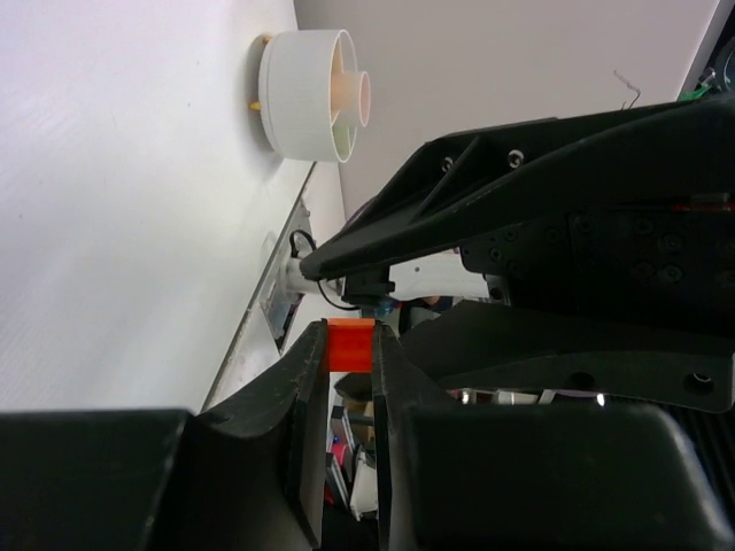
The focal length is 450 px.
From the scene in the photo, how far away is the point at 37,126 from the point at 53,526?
0.290 meters

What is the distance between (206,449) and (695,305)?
15.2 cm

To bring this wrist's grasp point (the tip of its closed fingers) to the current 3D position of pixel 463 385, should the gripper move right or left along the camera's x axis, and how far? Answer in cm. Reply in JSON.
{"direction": "right", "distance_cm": 3.8}

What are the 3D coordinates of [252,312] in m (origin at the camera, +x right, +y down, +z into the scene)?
(-0.144, 0.044, 0.541)

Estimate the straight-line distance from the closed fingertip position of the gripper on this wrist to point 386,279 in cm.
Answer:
42.7

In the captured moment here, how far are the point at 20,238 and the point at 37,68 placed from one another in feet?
0.306

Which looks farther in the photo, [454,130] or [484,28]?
[454,130]

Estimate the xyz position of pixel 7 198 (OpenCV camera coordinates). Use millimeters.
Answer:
(-190, -41, 233)

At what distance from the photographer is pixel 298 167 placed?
67.4cm

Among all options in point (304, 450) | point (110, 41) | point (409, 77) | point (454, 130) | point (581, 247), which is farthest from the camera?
point (454, 130)

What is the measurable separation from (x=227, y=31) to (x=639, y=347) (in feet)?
1.509

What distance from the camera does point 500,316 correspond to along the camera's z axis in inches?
6.88

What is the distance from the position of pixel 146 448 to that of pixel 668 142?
0.129 metres

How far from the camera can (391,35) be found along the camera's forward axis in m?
0.682

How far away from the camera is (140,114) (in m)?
0.327

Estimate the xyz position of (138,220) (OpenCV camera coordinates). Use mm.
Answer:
(-174, -41, 334)

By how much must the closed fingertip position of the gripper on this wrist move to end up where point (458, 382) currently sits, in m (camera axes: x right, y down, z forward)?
(0.036, 0.017, 0.002)

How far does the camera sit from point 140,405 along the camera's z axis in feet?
1.159

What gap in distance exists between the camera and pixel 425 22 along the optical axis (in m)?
0.662

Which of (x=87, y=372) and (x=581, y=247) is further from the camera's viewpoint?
(x=87, y=372)

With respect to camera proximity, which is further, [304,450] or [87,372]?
[87,372]

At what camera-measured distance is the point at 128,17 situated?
308mm

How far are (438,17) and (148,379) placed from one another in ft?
2.011

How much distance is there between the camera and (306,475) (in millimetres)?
83

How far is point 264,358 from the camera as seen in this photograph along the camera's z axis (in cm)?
58.7

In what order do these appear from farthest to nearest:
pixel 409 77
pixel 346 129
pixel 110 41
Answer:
pixel 409 77 > pixel 346 129 > pixel 110 41

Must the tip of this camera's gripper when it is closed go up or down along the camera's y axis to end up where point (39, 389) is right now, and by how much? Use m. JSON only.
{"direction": "down", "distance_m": 0.048}
